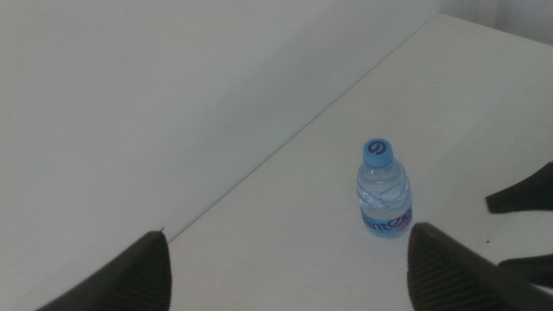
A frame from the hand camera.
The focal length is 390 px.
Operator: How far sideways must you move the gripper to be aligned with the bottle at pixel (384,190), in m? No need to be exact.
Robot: right 0.12 metres
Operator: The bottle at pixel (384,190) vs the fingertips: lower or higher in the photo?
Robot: higher
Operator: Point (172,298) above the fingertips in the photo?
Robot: no
